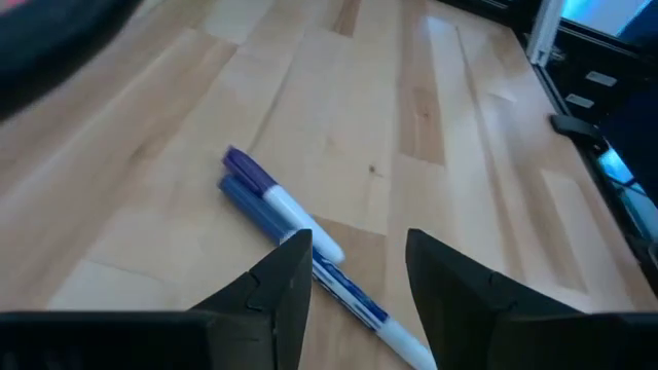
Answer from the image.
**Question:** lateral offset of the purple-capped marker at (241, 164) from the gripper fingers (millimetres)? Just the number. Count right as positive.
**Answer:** -59

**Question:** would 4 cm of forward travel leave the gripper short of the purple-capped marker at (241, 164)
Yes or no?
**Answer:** yes

